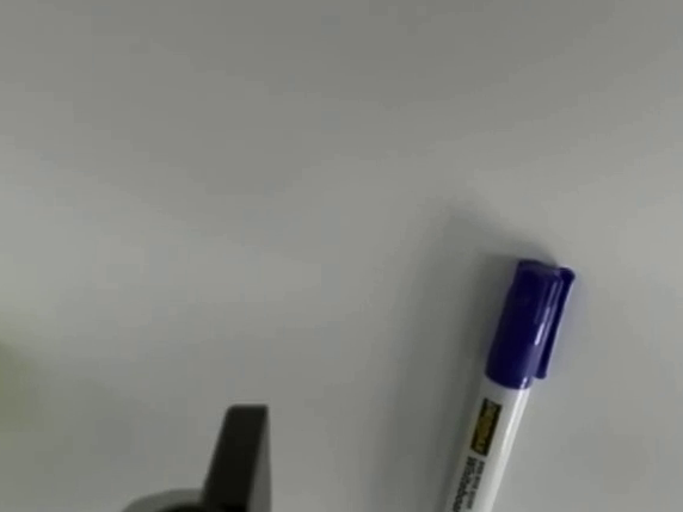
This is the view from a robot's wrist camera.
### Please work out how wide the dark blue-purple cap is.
18 millimeters

